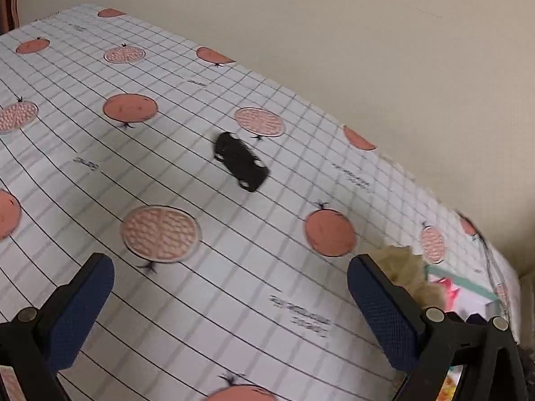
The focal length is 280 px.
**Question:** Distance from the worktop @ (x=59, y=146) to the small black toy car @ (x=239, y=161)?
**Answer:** 7.6 inches

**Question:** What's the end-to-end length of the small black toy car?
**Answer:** 2.8 inches

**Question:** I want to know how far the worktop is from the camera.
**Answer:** 10.0 inches

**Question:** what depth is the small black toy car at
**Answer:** 11.0 inches

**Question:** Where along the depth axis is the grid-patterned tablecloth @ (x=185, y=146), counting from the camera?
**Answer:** 11.8 inches

